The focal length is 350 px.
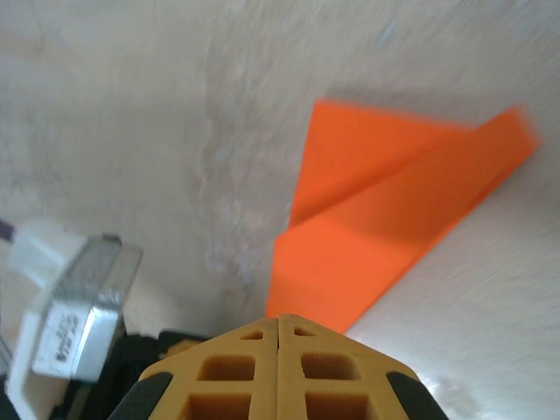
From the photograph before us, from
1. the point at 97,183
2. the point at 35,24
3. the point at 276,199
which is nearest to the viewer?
the point at 276,199

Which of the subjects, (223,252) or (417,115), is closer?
(417,115)

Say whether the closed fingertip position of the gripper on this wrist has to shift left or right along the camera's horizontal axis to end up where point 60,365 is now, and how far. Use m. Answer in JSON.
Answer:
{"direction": "left", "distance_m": 0.081}

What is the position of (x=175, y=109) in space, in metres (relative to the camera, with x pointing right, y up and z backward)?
(-0.069, 0.066, -0.231)

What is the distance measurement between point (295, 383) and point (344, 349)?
1.6 centimetres

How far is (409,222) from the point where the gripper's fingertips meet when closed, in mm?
69

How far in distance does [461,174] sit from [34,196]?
478 mm

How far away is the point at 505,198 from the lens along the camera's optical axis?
0.387 ft

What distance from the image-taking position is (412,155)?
5.30 inches

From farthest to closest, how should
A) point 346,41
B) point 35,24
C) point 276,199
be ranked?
point 35,24
point 276,199
point 346,41

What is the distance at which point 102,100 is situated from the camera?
0.294m

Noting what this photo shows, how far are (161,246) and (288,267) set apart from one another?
0.124 meters

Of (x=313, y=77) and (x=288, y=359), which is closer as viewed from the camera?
(x=288, y=359)

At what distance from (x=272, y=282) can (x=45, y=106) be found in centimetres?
36.1

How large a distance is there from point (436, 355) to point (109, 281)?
0.129 m

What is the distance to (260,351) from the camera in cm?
7.2

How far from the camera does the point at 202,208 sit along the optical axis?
0.221m

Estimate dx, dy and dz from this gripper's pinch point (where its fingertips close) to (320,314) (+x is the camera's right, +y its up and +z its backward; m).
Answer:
(0.019, -0.016, -0.067)

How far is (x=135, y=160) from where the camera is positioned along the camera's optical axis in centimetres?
26.9

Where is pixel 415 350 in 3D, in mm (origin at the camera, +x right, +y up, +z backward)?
(57, -59, -142)

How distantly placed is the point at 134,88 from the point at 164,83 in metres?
0.041

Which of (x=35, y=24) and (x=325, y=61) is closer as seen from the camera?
(x=325, y=61)

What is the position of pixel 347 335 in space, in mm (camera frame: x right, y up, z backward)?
(33, -60, -161)

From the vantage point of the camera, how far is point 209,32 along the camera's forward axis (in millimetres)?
204

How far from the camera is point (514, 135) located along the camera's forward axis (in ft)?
0.370

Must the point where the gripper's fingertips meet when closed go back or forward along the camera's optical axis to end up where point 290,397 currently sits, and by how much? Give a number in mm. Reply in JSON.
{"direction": "back", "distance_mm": 38}

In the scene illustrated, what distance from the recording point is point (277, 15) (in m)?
0.172
